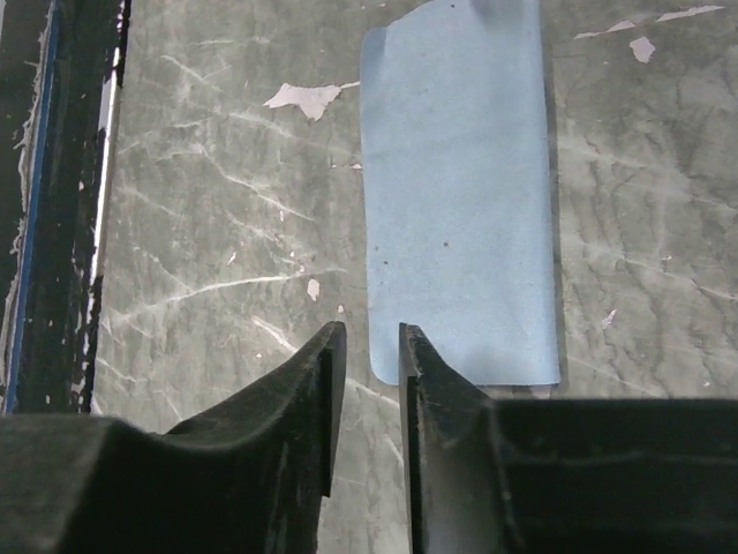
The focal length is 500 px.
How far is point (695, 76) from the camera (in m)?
0.150
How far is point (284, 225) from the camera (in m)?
0.213
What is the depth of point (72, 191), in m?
0.282
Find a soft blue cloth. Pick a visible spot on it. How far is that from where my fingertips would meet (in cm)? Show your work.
Where the fingertips would meet: at (371, 337), depth ≈ 14.9 cm
Soft blue cloth: at (454, 127), depth ≈ 18.3 cm
Forward = object depth - fingertip depth = 18.3 - 14.9 = 3.4 cm
Right of the fingertips ≈ 2.9 cm
Down from the fingertips ≈ -7.2 cm
Total distance = √(forward² + right² + down²) = √(3.4² + 2.9² + (-7.2)²) = 8.5 cm
